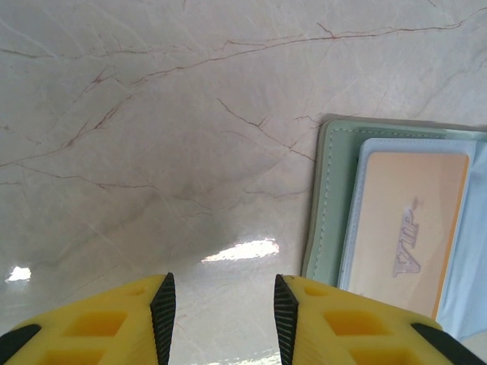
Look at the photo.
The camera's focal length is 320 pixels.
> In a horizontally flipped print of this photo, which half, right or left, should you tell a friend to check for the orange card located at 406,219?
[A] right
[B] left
[B]
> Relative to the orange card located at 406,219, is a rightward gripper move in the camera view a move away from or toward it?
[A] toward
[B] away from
[A]
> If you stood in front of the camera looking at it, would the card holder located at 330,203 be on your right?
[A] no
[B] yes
[A]
